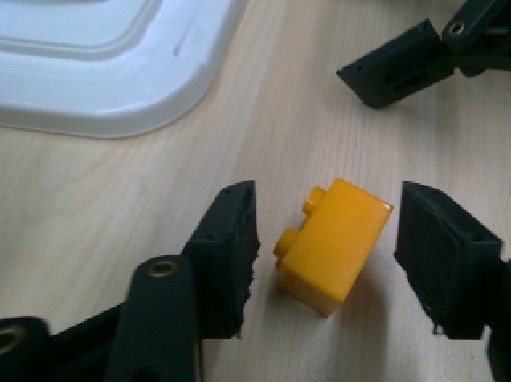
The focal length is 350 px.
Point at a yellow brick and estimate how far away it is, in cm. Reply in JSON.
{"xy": [331, 241], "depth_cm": 9.7}
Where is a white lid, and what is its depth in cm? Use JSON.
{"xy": [95, 65], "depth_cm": 15.6}
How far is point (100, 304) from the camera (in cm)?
11.6
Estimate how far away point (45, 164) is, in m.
0.140
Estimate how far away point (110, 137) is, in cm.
14.5
